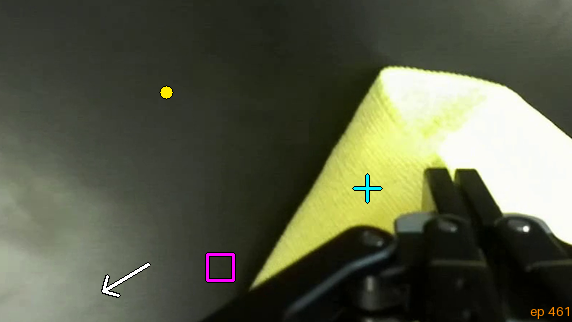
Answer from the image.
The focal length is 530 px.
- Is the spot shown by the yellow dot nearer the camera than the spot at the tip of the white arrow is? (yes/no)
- yes
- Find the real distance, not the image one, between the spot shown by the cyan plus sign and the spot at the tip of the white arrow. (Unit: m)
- roughly 0.122 m
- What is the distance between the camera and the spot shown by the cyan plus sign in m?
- roughly 0.185 m
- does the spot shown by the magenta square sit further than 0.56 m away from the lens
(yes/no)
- no
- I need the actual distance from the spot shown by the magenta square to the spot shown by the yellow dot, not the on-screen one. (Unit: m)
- roughly 0.081 m
